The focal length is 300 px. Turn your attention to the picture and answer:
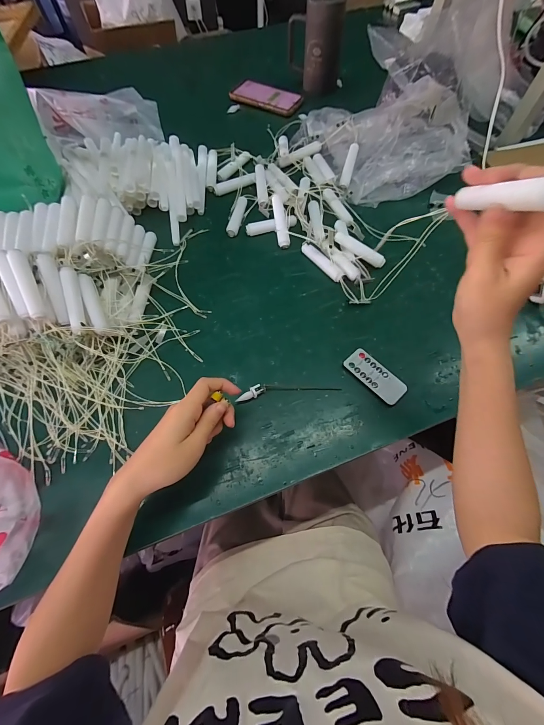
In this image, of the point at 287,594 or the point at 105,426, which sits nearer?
the point at 105,426

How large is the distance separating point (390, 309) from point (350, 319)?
0.068 m

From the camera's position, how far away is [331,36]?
2.148 feet

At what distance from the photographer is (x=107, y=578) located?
28.8cm

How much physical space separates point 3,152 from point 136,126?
28.5cm

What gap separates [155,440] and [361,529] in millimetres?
457

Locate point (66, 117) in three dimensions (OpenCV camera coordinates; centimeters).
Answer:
(-41.0, -48.9, 59.7)

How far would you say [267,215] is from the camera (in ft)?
1.762

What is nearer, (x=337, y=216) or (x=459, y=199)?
(x=459, y=199)

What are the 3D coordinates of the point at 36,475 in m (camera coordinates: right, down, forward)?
(-0.281, 0.135, 0.357)

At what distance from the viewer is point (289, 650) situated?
28.8 cm

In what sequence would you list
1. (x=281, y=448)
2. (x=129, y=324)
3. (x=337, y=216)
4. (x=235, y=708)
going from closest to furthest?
(x=235, y=708) < (x=281, y=448) < (x=129, y=324) < (x=337, y=216)

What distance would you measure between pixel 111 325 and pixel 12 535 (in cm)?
25.9

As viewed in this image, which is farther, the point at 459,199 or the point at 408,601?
the point at 408,601

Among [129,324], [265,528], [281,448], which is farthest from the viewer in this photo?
[265,528]

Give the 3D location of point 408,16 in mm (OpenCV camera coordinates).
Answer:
(402, -1022, 883)

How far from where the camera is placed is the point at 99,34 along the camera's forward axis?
180.1cm

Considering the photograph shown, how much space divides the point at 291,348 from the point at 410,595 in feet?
1.656

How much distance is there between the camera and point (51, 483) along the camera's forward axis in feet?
1.172

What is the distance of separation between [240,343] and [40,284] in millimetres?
272

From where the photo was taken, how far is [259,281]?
0.485 m

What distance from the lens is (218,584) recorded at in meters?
0.513

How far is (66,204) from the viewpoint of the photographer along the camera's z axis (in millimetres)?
446
